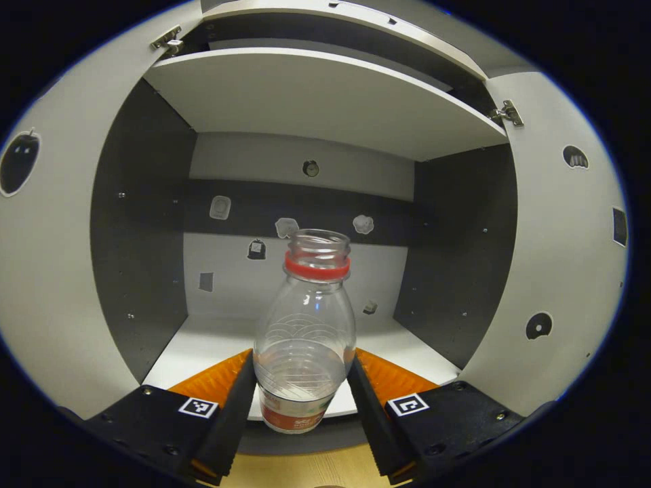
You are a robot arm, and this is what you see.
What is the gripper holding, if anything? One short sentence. The gripper is holding a clear plastic bottle with a red ring around its neck.
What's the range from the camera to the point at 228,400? 0.066 meters
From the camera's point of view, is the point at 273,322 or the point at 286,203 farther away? the point at 286,203
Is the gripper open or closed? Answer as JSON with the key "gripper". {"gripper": "closed around an object"}
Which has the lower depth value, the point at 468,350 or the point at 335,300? the point at 335,300
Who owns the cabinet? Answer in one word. Unknown
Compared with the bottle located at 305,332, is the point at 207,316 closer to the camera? no
